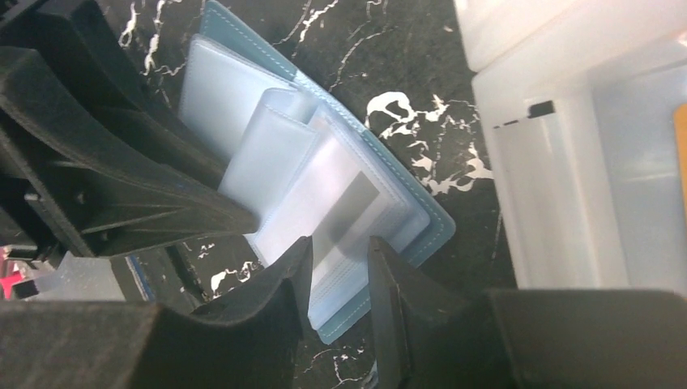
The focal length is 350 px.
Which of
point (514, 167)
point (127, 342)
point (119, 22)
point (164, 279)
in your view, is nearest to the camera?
point (127, 342)

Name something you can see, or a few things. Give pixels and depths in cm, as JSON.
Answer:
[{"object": "credit card", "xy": [350, 212], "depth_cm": 15.6}, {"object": "white tray", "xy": [527, 162], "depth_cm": 8.5}]

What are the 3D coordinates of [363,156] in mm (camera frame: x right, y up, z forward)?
(8, 17, 147)

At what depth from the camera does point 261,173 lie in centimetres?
16.8

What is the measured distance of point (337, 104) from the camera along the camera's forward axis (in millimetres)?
160

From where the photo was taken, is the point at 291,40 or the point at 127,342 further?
the point at 291,40

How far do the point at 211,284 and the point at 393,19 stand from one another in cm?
21.8

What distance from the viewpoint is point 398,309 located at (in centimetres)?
7.2

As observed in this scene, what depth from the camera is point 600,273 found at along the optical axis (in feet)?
0.26

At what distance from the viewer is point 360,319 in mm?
180

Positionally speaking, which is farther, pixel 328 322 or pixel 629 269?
pixel 328 322

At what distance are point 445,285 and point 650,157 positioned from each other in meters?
0.08

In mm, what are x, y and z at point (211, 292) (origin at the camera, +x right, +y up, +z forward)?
(-101, -72, 264)

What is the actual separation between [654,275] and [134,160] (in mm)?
187

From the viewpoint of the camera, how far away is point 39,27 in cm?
12.9

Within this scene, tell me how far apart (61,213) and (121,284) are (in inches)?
10.57

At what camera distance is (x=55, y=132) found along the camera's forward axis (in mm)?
115

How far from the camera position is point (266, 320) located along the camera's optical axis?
0.06 m
